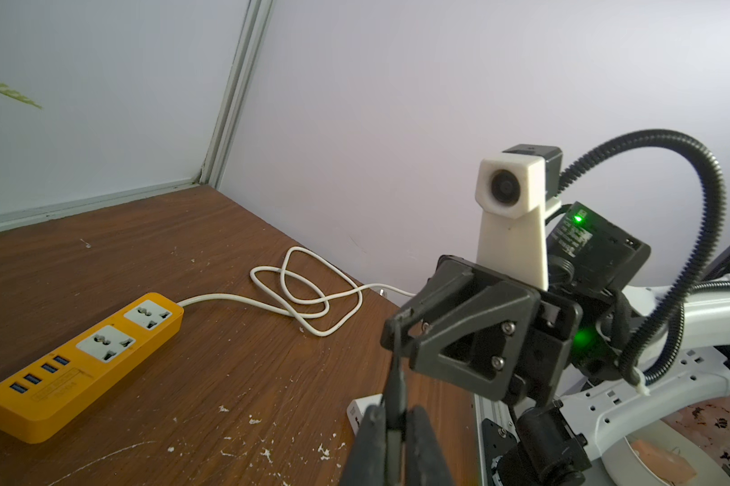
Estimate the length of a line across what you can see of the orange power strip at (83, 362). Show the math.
Physical size ≈ 5.8 cm
Edge pixels: (70, 340), (103, 394)
Size in the image = √((103 − 70)² + (394 − 340)²) = 63 px
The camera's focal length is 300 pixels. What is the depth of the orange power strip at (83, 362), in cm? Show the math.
Distance = focal length × physical size ÷ size in the image = 300 × 5.8 ÷ 63 = 27.6 cm
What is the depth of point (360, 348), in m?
0.527
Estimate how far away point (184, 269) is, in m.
0.467
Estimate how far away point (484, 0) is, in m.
0.514
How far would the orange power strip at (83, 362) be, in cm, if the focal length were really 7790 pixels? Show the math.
Distance = focal length × physical size ÷ size in the image = 7790 × 5.8 ÷ 63 = 717.2 cm
